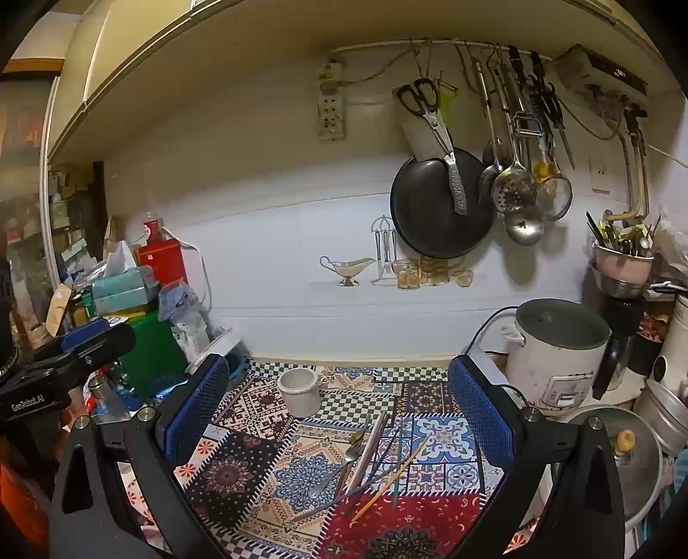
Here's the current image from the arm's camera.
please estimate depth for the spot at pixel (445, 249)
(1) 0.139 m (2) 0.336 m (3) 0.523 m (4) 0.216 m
(3) 0.523 m
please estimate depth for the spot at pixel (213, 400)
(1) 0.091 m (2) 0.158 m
(1) 0.091 m
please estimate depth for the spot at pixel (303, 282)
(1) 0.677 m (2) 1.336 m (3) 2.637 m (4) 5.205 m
(1) 0.677 m
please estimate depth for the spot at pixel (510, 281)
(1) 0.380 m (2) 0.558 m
(2) 0.558 m
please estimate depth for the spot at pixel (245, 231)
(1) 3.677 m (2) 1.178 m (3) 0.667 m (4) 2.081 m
(3) 0.667 m
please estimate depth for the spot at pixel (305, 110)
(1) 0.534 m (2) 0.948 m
(1) 0.534 m
